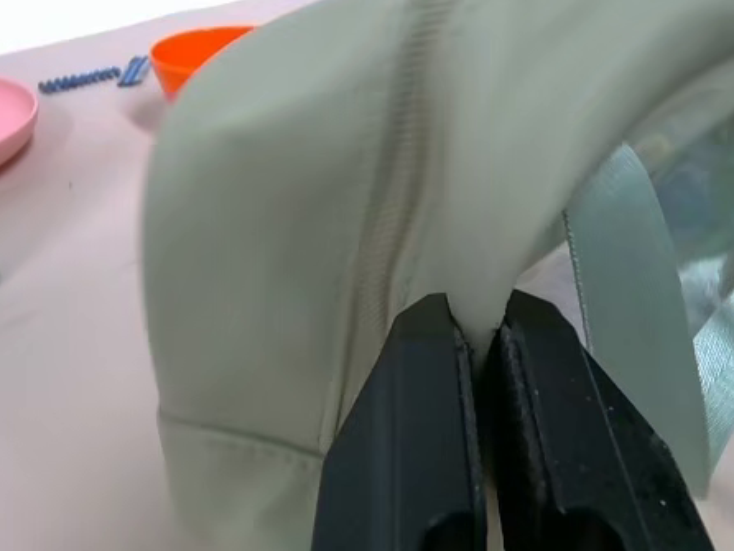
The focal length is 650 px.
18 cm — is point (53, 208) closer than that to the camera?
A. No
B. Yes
A
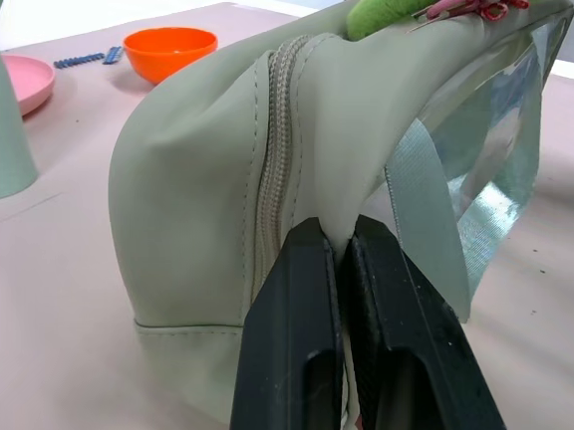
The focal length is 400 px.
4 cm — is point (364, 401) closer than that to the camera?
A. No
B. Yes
A
